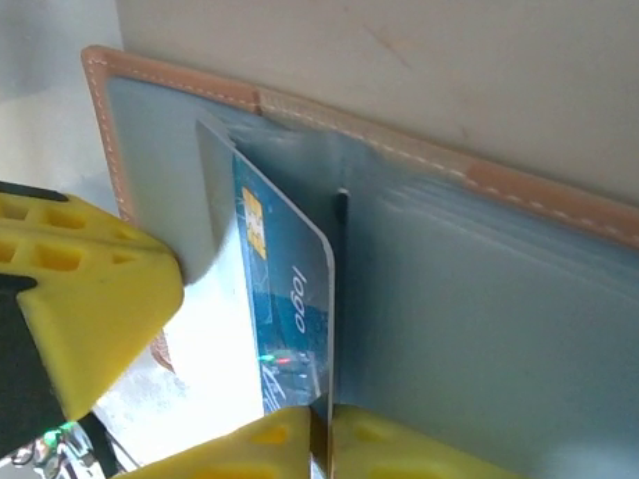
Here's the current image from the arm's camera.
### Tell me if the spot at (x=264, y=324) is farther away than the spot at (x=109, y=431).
no

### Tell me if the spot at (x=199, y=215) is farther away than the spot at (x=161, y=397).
no

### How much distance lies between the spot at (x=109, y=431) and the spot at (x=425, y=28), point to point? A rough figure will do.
~33 cm

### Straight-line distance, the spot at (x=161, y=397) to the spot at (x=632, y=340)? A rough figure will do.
~19 cm

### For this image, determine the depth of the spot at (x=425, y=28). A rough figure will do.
~7 cm

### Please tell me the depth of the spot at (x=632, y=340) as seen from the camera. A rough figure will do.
~6 cm

